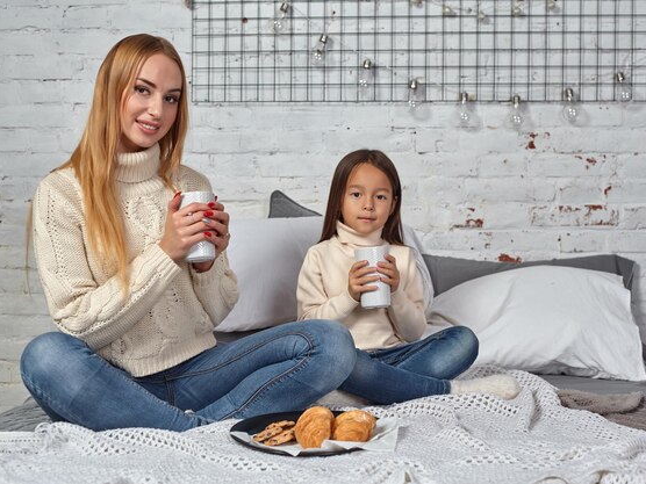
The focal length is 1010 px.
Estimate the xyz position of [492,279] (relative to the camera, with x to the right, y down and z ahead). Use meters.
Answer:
(0.42, 0.09, 2.54)

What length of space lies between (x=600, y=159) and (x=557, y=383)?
0.85 meters

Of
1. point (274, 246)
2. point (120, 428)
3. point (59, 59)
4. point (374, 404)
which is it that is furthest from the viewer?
point (59, 59)

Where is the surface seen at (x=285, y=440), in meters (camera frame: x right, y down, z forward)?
(-0.06, 0.31, 1.55)

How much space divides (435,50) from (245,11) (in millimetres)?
557

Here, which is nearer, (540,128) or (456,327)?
(456,327)

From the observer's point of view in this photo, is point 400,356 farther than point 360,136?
No

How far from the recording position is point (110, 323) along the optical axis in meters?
1.80

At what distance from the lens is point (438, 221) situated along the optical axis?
2911 mm

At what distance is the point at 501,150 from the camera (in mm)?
2879

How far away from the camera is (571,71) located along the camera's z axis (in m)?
2.85

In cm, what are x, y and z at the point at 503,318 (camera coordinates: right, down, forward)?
(43, 18, 240)

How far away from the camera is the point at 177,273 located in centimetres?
178

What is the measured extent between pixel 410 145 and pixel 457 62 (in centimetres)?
27

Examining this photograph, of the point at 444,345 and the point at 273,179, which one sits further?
the point at 273,179

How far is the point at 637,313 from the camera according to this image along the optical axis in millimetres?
2876

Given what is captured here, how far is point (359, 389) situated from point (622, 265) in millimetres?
1139

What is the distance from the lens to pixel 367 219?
7.48 feet

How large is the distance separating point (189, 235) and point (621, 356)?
114cm

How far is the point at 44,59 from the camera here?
117 inches

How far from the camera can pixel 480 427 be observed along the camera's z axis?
5.66ft

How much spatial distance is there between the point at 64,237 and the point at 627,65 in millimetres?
1728

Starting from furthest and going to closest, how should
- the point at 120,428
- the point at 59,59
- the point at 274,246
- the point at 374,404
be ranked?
the point at 59,59 > the point at 274,246 > the point at 374,404 > the point at 120,428
